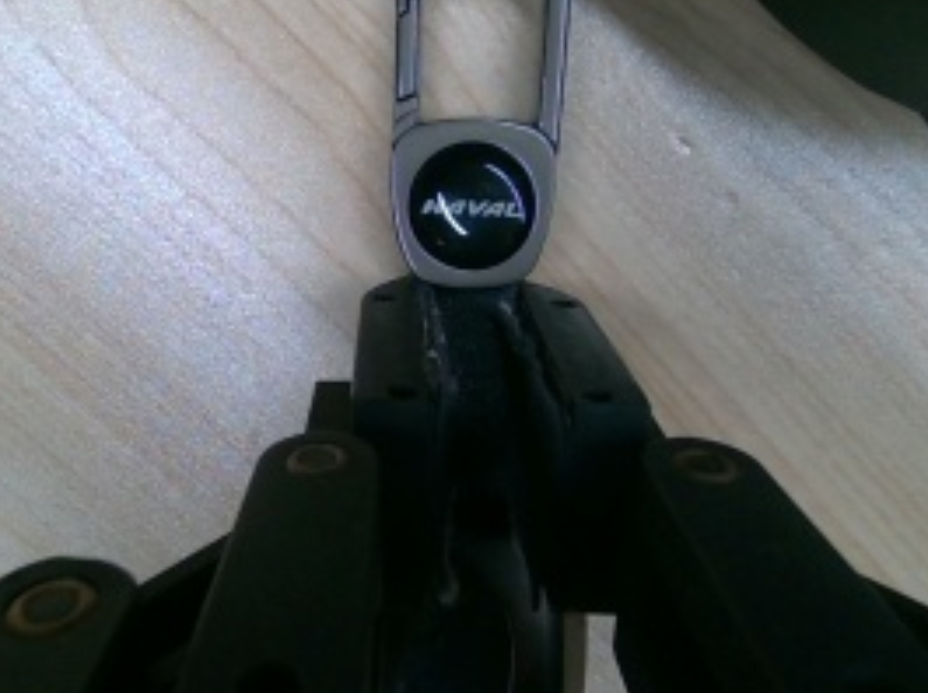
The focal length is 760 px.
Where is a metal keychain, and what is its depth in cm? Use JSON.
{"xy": [471, 166], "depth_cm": 7.9}
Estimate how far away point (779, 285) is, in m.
0.106
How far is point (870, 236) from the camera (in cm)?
10.4
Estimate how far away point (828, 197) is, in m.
0.103
